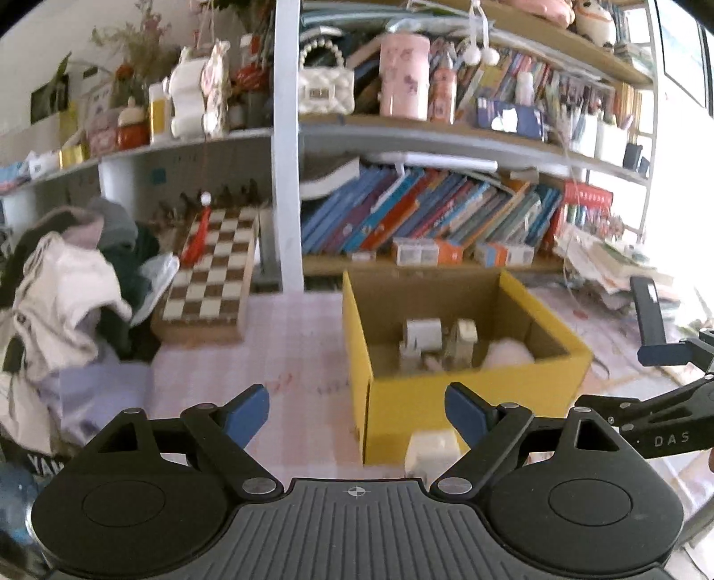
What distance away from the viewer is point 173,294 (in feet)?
1.549

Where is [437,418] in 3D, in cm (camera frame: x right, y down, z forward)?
(7.0, 9.8, 28.0)

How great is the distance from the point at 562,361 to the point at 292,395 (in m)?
0.307

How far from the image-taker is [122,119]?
1.515ft

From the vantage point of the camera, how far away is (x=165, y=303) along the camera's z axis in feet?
1.513

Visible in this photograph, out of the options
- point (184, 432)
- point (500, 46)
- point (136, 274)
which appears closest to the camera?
point (184, 432)

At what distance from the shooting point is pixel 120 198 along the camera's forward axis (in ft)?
1.962

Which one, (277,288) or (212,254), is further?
(277,288)

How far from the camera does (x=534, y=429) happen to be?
0.080 meters

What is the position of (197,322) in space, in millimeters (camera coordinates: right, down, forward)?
(-236, 22, 448)

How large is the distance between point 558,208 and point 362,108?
1.787 feet

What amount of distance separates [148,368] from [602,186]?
123.0 cm

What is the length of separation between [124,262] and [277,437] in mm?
386

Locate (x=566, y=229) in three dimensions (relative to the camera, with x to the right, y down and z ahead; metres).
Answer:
(0.548, -0.204, 0.736)

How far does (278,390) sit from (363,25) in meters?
0.625

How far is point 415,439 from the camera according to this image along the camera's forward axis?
0.278 meters

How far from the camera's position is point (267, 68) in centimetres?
51.3

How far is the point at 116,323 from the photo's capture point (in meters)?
0.378

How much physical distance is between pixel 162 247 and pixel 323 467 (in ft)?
1.823

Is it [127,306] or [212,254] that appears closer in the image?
[127,306]

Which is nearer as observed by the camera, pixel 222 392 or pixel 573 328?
pixel 222 392

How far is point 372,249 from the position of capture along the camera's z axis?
70.2cm

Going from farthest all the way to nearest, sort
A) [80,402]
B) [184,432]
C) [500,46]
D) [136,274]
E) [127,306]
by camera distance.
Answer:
1. [500,46]
2. [136,274]
3. [127,306]
4. [80,402]
5. [184,432]
